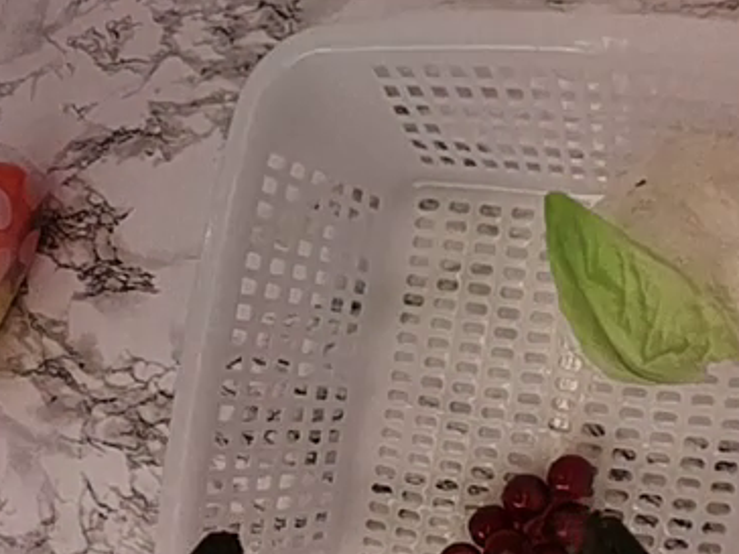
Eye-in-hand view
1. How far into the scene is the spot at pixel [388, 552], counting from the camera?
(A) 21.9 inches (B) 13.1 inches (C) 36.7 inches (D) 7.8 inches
B
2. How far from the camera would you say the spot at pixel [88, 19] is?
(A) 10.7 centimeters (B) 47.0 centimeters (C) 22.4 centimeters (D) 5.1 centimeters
B
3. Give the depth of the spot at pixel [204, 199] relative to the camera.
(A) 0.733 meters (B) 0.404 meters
B
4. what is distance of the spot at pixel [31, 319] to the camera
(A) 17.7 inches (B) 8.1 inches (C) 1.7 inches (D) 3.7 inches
A
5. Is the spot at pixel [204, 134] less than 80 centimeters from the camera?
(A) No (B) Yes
B
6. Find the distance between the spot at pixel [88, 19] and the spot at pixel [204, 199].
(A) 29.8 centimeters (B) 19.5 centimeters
B
